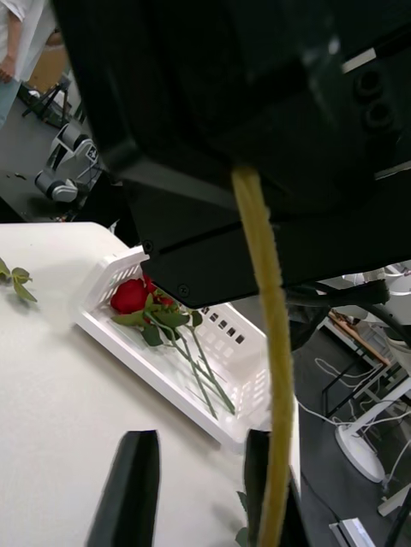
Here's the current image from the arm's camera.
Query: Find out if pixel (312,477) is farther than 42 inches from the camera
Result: Yes
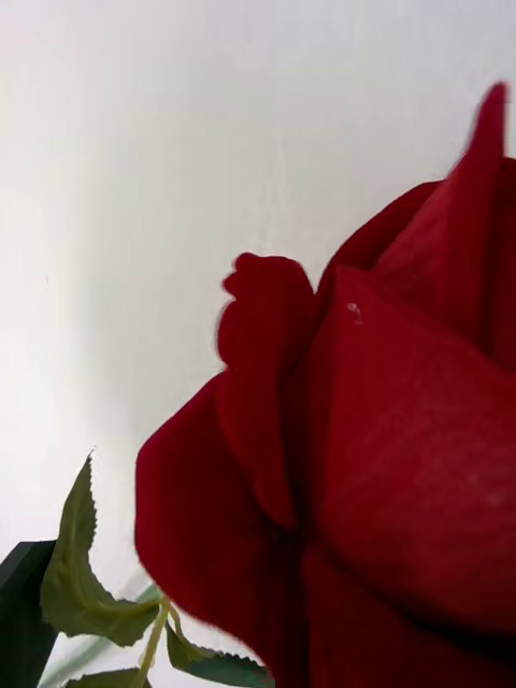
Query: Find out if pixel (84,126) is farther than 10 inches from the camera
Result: No
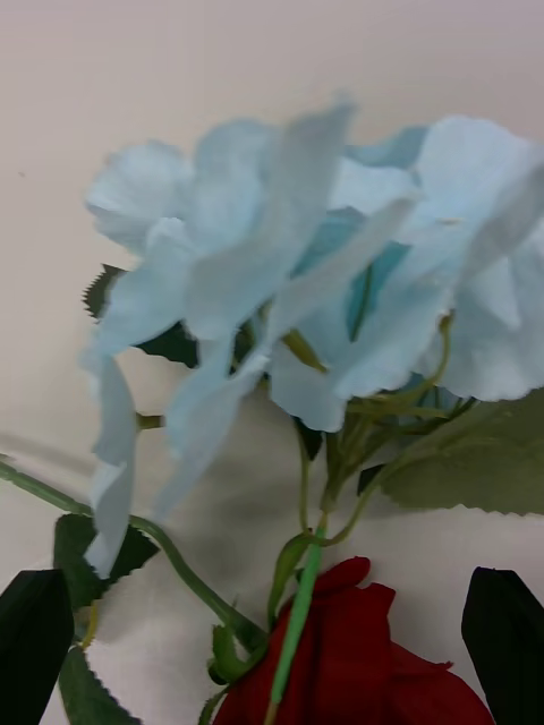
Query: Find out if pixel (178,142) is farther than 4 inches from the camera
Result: Yes
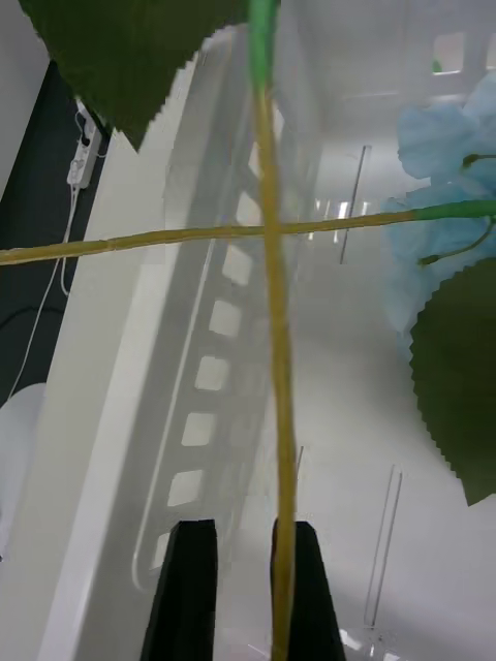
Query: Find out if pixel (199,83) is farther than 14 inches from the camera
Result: No
